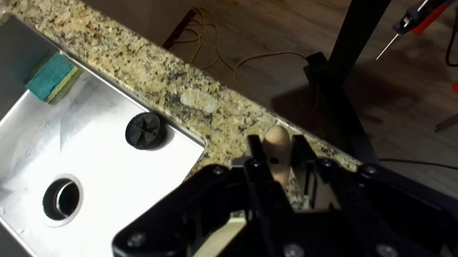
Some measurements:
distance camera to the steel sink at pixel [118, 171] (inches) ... 22.8
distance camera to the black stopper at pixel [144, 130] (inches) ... 22.2
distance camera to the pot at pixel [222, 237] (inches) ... 12.8
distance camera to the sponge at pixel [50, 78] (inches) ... 25.1
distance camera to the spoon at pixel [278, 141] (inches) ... 6.4
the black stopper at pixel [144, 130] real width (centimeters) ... 8.8
